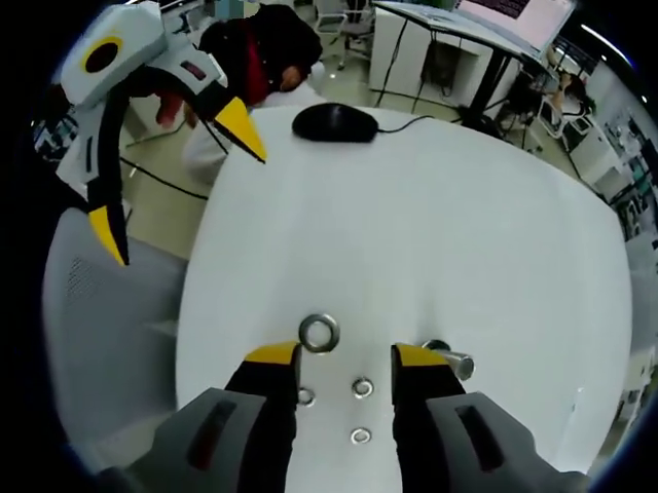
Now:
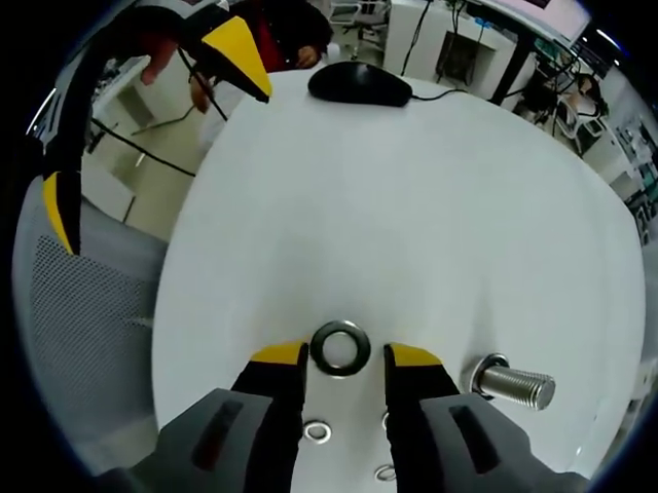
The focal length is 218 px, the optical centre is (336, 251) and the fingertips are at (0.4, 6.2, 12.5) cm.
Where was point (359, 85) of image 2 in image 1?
[333, 127]
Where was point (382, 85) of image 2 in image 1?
[352, 124]
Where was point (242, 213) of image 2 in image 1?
[247, 239]
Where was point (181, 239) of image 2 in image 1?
[199, 259]
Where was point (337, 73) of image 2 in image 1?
[316, 115]
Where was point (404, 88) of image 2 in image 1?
[372, 124]
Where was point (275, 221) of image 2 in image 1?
[271, 245]
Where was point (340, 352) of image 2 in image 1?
[318, 336]
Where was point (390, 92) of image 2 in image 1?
[359, 130]
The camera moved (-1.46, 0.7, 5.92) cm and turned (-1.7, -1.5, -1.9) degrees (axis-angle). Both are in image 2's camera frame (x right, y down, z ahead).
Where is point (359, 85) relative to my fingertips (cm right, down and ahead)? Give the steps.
Match in image 1: (333, 127)
Lens distortion: too large to triangulate
Estimated depth ≈ 16.9 cm
Right of the camera ≈ 2.2 cm
Down from the camera ≈ -16.3 cm
Offset = (right, down, depth) - fingertips = (2.2, -16.3, 16.9) - (0.4, 6.2, 12.5) = (1.8, -22.5, 4.4) cm
Between the fingers? no
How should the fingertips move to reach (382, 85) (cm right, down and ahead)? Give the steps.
Match in image 1: (352, 124)
Lens distortion: too large to triangulate
Estimated depth ≈ 16.8 cm
Right of the camera ≈ 4.6 cm
Down from the camera ≈ -16.5 cm
Offset = (right, down, depth) - fingertips = (4.6, -16.5, 16.8) - (0.4, 6.2, 12.5) = (4.2, -22.7, 4.3) cm
Between the fingers? no
